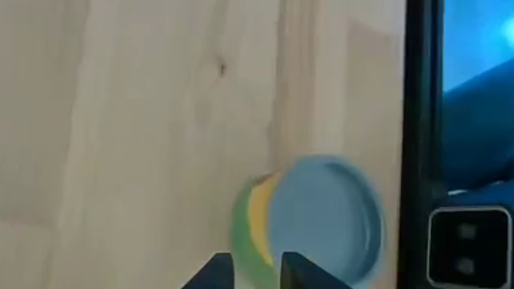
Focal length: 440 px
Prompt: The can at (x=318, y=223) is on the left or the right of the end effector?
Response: right

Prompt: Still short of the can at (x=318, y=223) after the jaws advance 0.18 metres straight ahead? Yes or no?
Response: no

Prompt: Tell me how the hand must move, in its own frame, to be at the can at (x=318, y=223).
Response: right by 0.036 metres, down by 0.021 metres and forward by 0.079 metres

